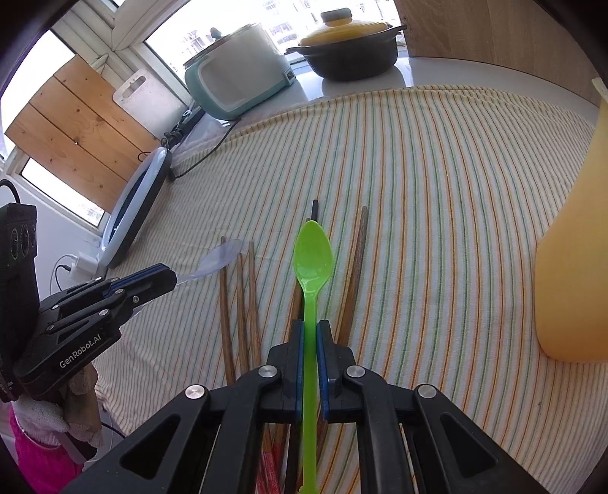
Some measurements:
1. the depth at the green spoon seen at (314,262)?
13cm.
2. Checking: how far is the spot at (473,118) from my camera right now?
16cm.
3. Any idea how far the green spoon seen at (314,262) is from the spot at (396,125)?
18cm.
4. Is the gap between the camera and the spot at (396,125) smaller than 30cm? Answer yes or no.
Yes.
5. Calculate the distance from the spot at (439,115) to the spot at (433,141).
5cm.
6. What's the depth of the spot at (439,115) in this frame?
18cm.
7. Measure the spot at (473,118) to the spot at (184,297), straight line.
36cm.
